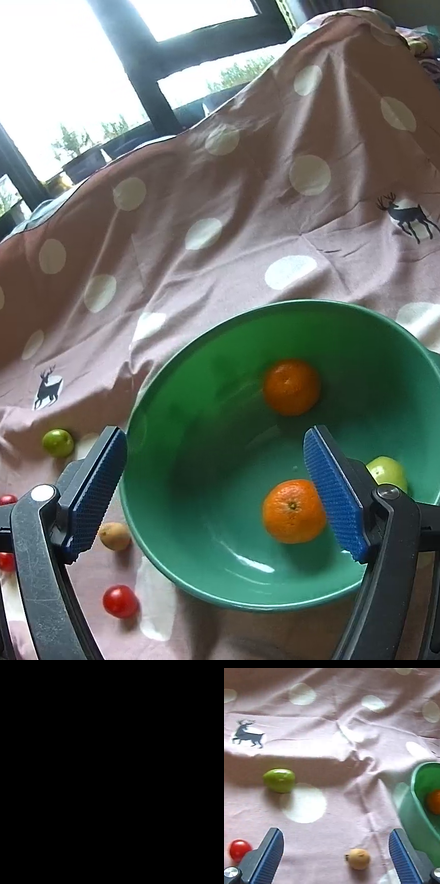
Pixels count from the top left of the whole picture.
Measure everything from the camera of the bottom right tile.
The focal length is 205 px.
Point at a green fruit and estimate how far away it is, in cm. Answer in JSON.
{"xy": [278, 780], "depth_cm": 27.5}
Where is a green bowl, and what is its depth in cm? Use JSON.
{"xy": [418, 815], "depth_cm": 23.1}
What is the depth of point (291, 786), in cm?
28.6
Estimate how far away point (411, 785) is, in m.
0.256
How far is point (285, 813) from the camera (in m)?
0.269
